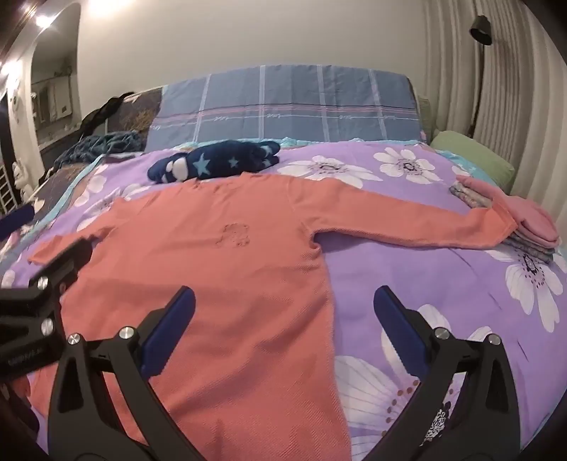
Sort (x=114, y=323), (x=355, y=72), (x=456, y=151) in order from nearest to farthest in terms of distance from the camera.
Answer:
(x=114, y=323) < (x=456, y=151) < (x=355, y=72)

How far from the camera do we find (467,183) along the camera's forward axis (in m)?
0.37

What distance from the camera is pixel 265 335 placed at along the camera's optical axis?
182 millimetres

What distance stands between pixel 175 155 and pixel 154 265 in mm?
416

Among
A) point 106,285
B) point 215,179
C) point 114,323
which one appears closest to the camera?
point 114,323

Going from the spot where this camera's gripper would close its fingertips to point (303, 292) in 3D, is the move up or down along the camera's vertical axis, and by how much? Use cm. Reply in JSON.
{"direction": "down", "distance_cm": 3.5}

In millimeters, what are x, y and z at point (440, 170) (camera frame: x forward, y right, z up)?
(585, 532, 184)

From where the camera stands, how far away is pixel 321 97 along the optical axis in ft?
3.16

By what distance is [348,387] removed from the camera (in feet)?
0.46

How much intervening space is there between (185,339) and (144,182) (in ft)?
1.97

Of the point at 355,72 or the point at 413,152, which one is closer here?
the point at 413,152

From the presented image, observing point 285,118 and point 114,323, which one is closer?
point 114,323

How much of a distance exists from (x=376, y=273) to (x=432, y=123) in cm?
144.0

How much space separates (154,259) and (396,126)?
1.18 m

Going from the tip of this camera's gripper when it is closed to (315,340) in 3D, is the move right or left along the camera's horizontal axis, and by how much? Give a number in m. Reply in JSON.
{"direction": "right", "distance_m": 0.027}

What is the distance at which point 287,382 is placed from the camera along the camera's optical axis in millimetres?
145

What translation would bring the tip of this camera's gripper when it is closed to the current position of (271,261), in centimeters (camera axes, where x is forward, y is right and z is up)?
(13.1, -1.6, -0.8)

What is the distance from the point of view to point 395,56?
0.97 meters

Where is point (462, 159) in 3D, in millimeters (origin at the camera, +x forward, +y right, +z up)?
(660, 756, 278)

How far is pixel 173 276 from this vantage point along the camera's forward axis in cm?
23.9

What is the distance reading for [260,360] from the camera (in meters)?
0.16

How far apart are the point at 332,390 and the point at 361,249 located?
179mm

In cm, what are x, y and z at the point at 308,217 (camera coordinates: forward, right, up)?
(32.1, 3.5, 1.0)

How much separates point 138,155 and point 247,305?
0.82 metres

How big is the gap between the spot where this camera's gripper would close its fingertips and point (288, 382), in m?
0.10

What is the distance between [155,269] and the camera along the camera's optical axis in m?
0.25

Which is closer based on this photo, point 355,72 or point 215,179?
point 215,179
